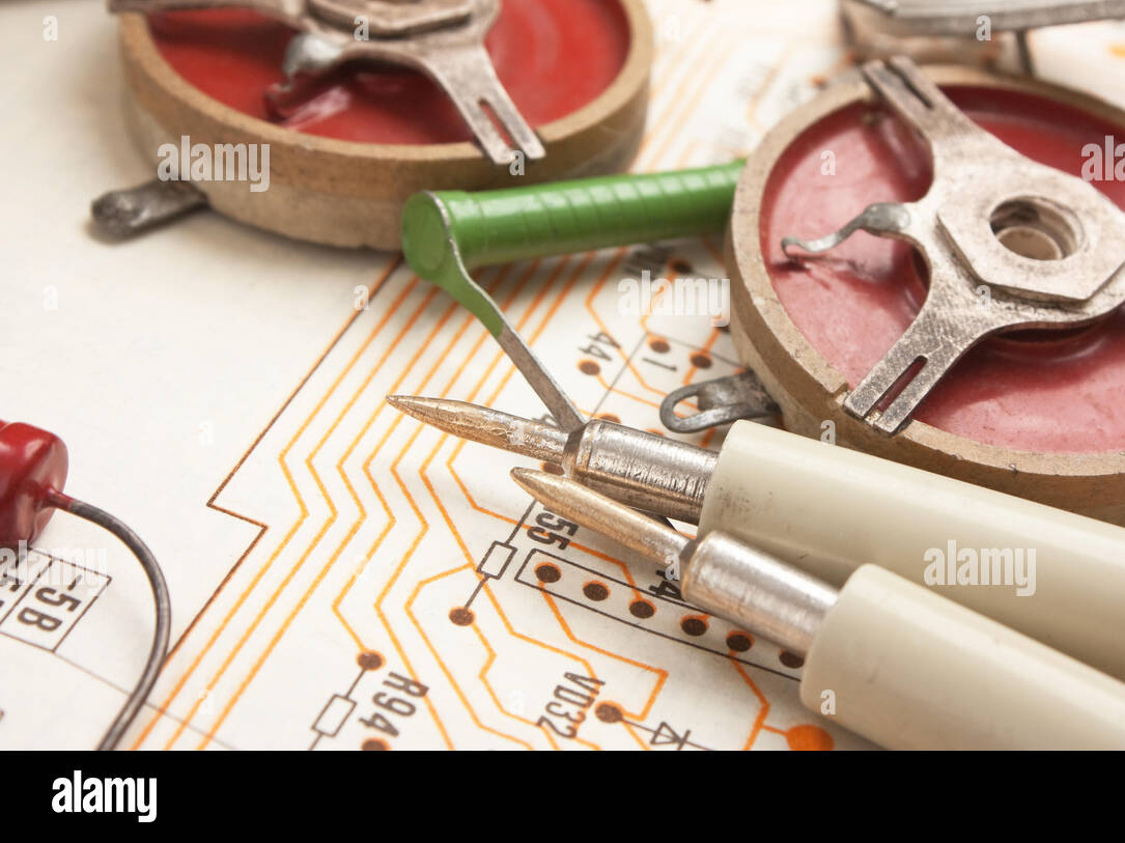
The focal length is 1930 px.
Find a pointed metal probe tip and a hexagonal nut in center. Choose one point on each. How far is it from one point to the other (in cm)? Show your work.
Pointed metal probe tip: pixel (485, 426), depth ≈ 11.4 cm
Hexagonal nut in center: pixel (1038, 236), depth ≈ 12.9 cm
Gap in the image plane ≈ 3.7 cm
Depth gap = 12.9 - 11.4 = 1.5 cm
Total distance = sqrt(gap in the image plane^2 + depth gap^2) = sqrt(3.7^2 + 1.5^2) = 4.0 cm
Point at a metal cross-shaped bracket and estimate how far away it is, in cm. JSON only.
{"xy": [1016, 252], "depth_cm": 13.1}
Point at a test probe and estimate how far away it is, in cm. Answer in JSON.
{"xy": [894, 646], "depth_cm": 10.2}
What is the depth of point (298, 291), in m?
0.129
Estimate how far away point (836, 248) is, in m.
0.128
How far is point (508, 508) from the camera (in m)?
0.117
